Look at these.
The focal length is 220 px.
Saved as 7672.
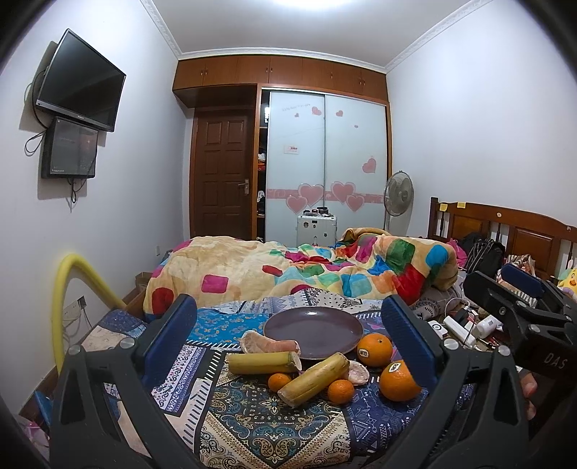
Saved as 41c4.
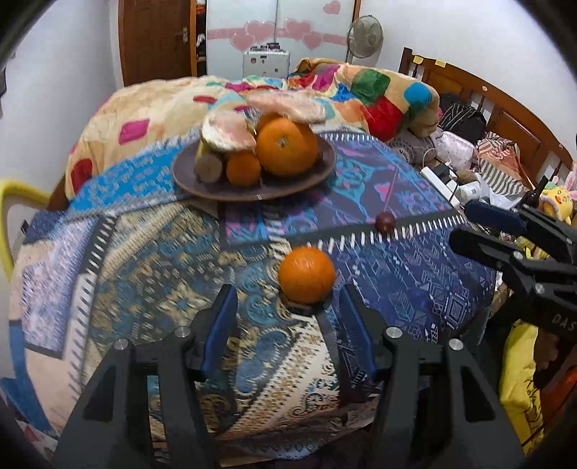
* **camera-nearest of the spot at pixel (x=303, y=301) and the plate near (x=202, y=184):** the spot at pixel (x=303, y=301)
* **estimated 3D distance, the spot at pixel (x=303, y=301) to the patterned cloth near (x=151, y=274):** 0.120 m
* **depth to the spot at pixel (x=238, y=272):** 0.157 m
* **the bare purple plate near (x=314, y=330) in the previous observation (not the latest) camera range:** 0.414 m
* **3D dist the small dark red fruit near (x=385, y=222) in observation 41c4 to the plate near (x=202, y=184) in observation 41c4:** 0.183 m
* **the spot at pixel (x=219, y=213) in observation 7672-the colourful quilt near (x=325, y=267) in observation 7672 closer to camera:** the colourful quilt near (x=325, y=267) in observation 7672
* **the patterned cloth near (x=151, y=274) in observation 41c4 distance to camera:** 0.149 m
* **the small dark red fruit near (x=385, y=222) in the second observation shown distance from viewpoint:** 0.189 m
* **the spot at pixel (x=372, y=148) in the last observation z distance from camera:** 0.313 m
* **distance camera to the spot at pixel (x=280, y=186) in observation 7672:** 2.258 m
